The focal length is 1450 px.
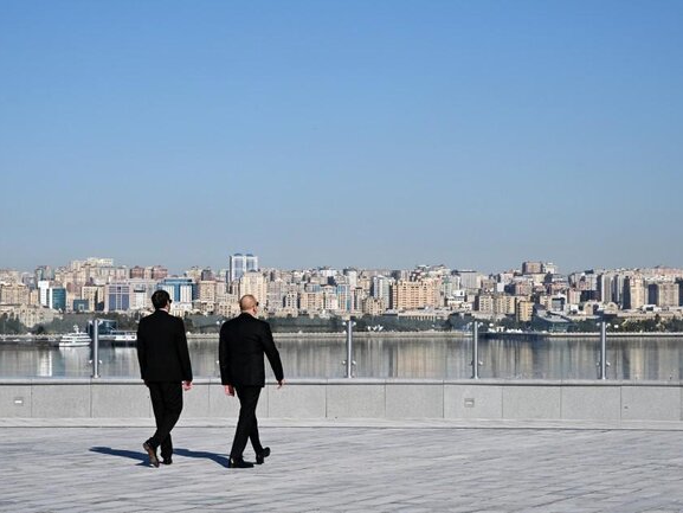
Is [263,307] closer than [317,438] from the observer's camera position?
No

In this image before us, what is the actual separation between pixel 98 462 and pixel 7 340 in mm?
7137

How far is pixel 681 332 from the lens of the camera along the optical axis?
22.2 metres

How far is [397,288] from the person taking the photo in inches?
1083

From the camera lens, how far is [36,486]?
11.3m

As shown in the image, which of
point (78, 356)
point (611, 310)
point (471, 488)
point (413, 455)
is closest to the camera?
point (471, 488)

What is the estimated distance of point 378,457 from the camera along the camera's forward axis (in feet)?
45.0

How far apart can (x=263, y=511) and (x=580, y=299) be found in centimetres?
1819

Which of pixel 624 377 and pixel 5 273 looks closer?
pixel 624 377

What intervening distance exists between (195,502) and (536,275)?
125 feet

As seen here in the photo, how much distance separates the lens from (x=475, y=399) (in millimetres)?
18848

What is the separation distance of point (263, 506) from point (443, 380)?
888 centimetres

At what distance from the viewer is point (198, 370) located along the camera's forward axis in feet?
63.0

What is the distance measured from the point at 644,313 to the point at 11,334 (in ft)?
32.5

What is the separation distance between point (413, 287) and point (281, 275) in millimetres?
3865

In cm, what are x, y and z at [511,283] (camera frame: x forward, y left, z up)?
(3808, -446, -71)

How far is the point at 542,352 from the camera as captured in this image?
19828 millimetres

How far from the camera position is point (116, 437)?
15833mm

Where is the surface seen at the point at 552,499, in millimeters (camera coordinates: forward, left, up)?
(10635, -1539, -1772)

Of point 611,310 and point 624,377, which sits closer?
point 624,377

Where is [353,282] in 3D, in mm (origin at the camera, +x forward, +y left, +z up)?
(29239, -238, -524)

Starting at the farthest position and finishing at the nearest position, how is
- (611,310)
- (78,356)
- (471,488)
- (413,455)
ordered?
(611,310), (78,356), (413,455), (471,488)

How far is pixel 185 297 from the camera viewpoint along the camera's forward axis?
24.4 metres
